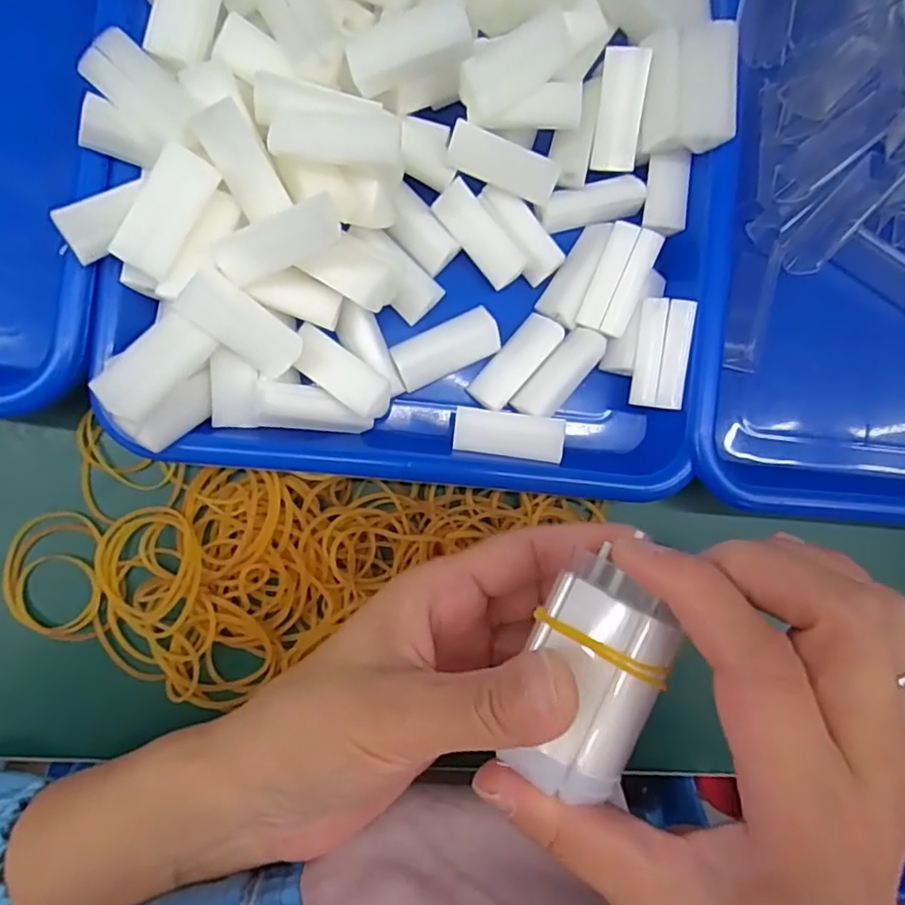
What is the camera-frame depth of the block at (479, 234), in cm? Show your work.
Edge pixels: (443, 192), (516, 279)
Real size across the view ≈ 4.8 cm
Size in the image = √((516 − 443)² + (279 − 192)²) = 114 px
Focal length ≈ 610 px
Distance = focal length × real size ÷ size in the image = 610 × 4.8 ÷ 114 = 25.7 cm
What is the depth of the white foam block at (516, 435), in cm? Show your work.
Edge pixels: (453, 427), (564, 443)
Real size across the view ≈ 4.7 cm
Size in the image = √((564 − 453)² + (443 − 427)²) = 112 px
Distance = focal length × real size ÷ size in the image = 610 × 4.7 ÷ 112 = 25.6 cm
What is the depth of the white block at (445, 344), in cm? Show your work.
Edge pixels: (398, 371), (497, 325)
Real size across the view ≈ 4.6 cm
Size in the image = √((497 − 398)² + (371 − 325)²) = 109 px
Distance = focal length × real size ÷ size in the image = 610 × 4.6 ÷ 109 = 25.7 cm
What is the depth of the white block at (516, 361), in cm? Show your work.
Edge pixels: (553, 320), (480, 404)
Real size across the view ≈ 4.8 cm
Size in the image = √((553 − 480)² + (404 − 320)²) = 111 px
Distance = focal length × real size ÷ size in the image = 610 × 4.8 ÷ 111 = 26.4 cm
